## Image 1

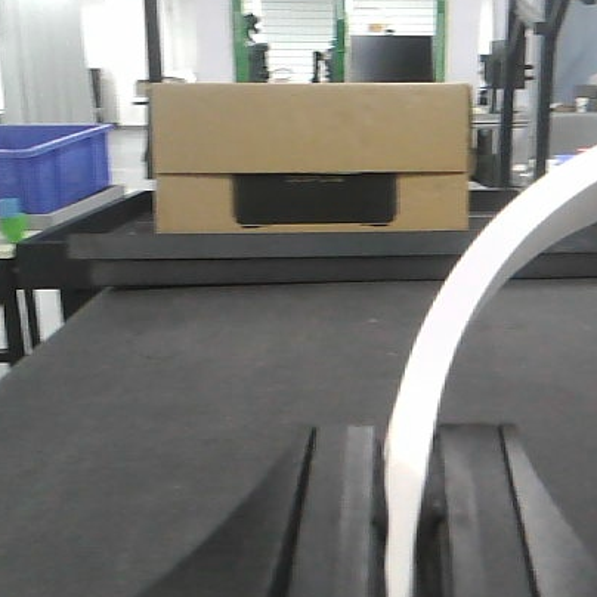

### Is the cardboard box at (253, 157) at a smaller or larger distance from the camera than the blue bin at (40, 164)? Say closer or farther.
closer

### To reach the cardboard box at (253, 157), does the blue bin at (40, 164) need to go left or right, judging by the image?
right

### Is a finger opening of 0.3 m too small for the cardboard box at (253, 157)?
no

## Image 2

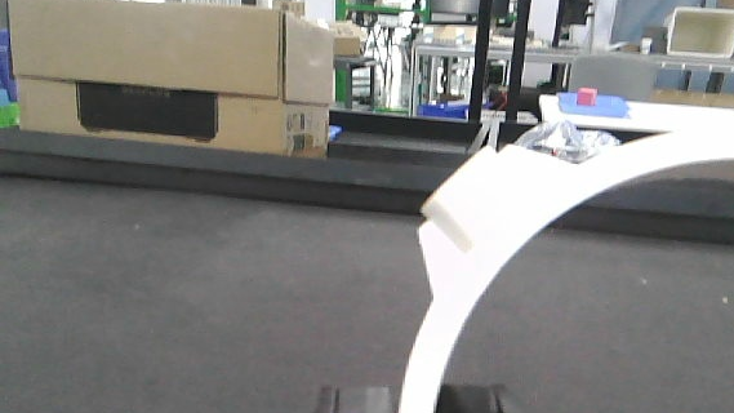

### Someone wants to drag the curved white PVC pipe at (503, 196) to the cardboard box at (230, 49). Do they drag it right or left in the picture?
left

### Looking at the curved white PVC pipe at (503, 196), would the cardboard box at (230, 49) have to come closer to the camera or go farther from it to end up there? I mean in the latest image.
closer

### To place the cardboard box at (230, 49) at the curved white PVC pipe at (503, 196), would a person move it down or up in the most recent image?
down

